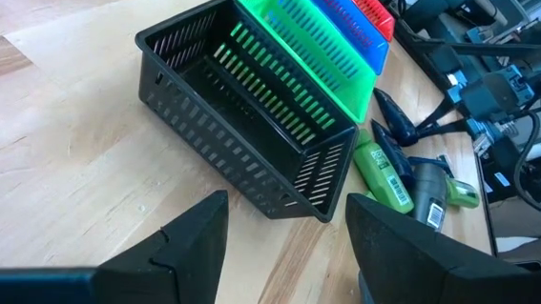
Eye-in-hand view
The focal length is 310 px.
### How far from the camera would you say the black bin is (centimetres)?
27.1 centimeters.

